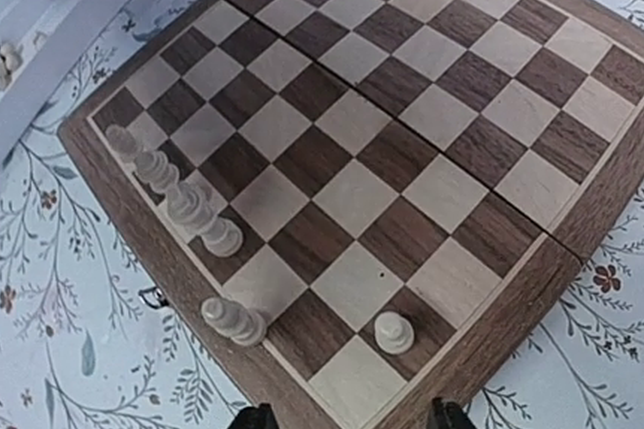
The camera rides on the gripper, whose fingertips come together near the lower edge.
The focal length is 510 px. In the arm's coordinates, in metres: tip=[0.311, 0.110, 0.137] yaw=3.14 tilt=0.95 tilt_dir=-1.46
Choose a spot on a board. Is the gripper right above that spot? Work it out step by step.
Board: at (423, 127)
Going straight down, the gripper lands at: (390, 421)
Offset right in the picture ≈ 0.023 m
Offset up in the picture ≈ 0.136 m
Picture right, in the arm's axes = (cos(yaw), sin(yaw)) = (cos(3.14), sin(3.14)) = (-1.000, 0.002)
Picture up, in the arm's axes = (-sin(yaw), cos(yaw)) = (-0.002, -1.000)
Move = offset right × picture right + offset up × picture up = 0.023 × (-1.000, 0.002) + 0.136 × (-0.002, -1.000) = (-0.023, -0.136) m
New position = tip + move = (0.311, 0.110) + (-0.023, -0.136) = (0.288, -0.026) m
Distance to move = √((-0.023)² + (-0.136)²) = 0.138 m
Lined up (within 0.02 m)? 0.138 ≥ 0.02, so no
